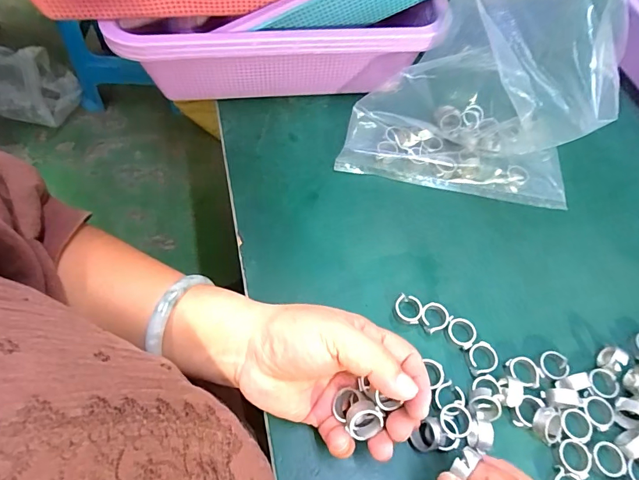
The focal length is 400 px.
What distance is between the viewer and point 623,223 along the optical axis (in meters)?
0.38

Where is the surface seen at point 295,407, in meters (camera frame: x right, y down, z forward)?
(-0.014, 0.101, 0.244)

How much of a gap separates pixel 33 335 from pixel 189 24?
299 mm

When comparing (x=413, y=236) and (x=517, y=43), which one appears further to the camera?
(x=413, y=236)

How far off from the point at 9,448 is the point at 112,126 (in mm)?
1441

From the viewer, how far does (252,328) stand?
0.781 ft

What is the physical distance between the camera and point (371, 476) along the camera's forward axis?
26.2cm

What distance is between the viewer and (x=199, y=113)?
126.5 centimetres

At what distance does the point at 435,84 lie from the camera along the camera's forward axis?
40.2 cm

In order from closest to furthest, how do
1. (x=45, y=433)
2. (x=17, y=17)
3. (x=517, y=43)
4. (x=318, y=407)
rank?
(x=45, y=433), (x=318, y=407), (x=517, y=43), (x=17, y=17)

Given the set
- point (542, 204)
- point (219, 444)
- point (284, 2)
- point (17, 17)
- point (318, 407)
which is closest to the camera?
point (219, 444)

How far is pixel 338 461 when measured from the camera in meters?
0.27

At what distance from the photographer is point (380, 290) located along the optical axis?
327mm

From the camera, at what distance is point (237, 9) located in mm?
343

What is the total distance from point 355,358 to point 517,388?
5.40 inches

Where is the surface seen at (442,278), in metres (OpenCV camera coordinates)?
(0.102, 0.032, 0.334)

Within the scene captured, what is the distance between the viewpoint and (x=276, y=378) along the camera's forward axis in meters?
0.23

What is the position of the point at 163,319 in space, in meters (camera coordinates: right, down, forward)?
(-0.095, 0.049, 0.247)

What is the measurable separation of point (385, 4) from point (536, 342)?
312 mm

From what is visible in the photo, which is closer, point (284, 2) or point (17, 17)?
point (284, 2)

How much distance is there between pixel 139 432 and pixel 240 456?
75 mm

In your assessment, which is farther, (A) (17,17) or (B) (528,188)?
(A) (17,17)

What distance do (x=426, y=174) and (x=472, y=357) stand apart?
0.17 meters
